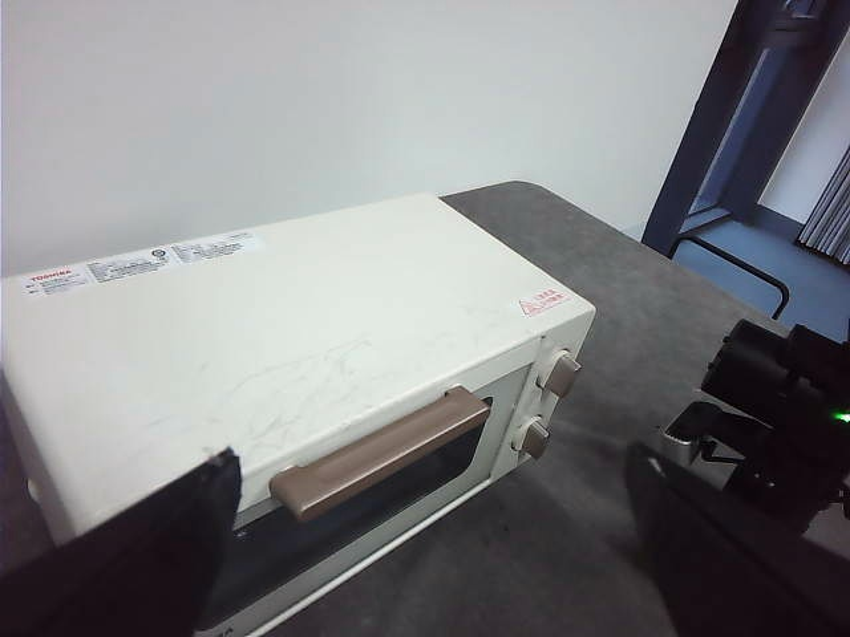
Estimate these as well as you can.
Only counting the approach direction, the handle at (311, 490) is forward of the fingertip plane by 15 centimeters.
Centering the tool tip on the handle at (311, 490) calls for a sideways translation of 6 centimeters to the left.
